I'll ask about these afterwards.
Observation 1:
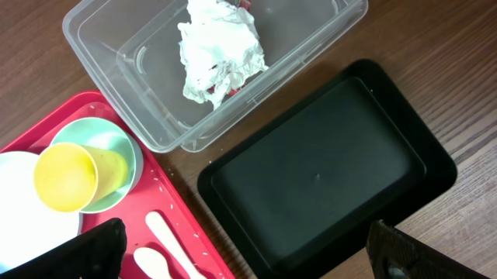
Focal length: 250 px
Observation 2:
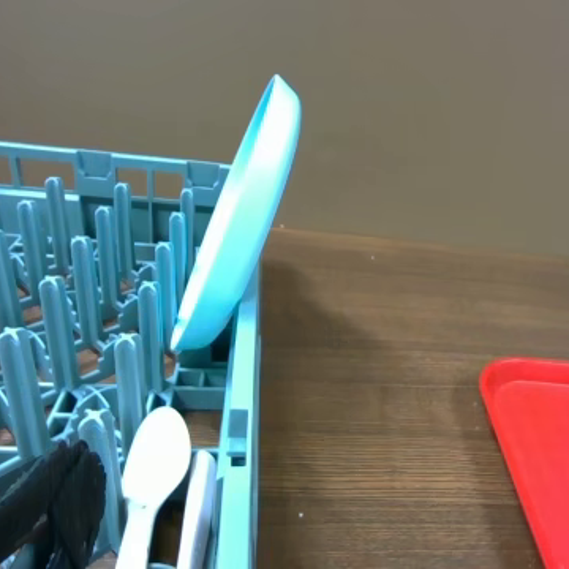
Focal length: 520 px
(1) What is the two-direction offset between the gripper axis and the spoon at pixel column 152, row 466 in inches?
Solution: left by 3.7, down by 4.5
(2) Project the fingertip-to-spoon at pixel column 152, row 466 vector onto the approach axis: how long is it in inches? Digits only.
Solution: 4.3
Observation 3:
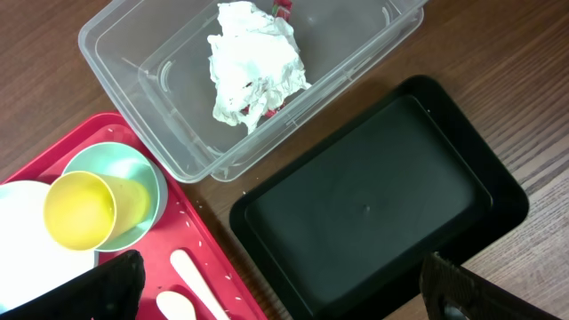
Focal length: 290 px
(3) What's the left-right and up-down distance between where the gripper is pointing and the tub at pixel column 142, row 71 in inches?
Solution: left by 6.9, up by 0.9
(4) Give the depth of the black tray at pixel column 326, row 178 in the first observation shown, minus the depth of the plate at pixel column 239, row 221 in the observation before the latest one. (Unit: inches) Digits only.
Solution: 3.2
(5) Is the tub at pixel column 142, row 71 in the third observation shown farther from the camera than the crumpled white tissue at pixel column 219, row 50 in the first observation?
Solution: yes
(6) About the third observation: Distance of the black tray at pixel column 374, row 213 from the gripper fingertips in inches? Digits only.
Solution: 10.6
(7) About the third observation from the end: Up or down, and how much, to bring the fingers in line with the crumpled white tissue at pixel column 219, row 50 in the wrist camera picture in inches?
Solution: up by 1.6
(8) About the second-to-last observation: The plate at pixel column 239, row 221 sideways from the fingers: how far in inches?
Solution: left by 2.2
